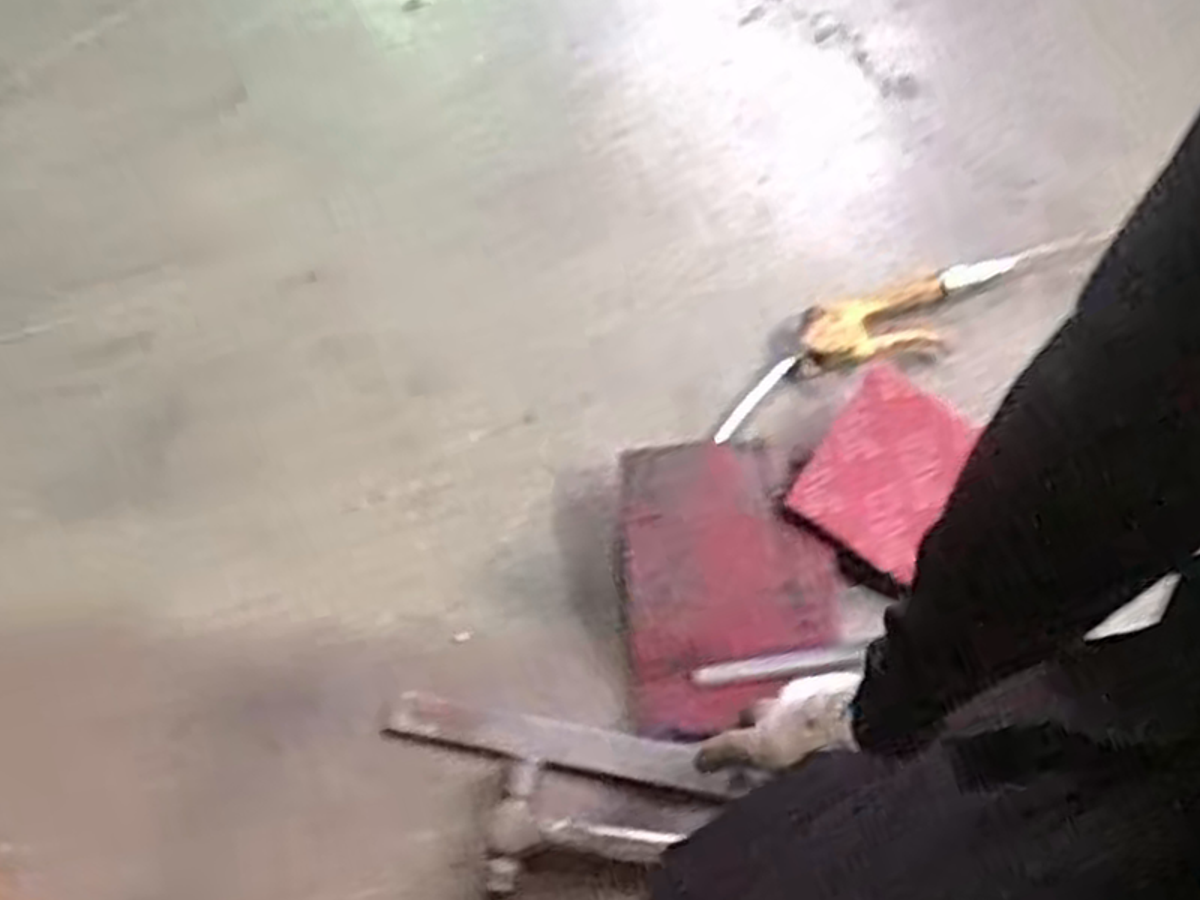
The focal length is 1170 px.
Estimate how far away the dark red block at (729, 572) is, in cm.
86.7
